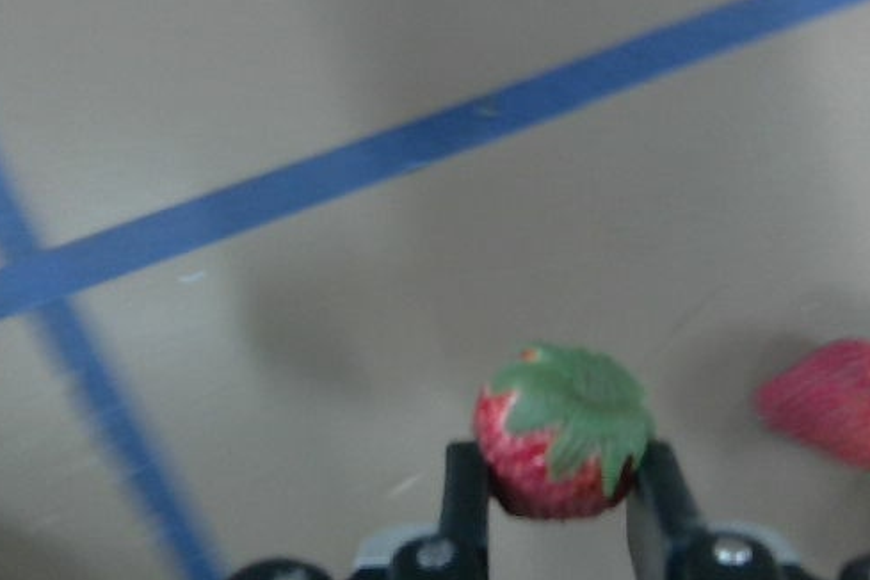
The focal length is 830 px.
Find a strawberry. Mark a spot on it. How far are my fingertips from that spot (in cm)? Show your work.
Where the fingertips would meet: at (561, 494), depth ≈ 15.9 cm
Strawberry: at (561, 424), depth ≈ 13.9 cm
Ahead = object depth - fingertip depth = 13.9 - 15.9 = -2.0 cm
Right of the fingertips ≈ -0.2 cm
Down from the fingertips ≈ -1.7 cm
Distance = √(ahead² + right² + down²) = √((-2.0)² + (-0.2)² + (-1.7)²) = 2.6 cm
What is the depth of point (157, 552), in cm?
17.4
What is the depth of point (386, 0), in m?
0.163
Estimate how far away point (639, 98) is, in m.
0.181
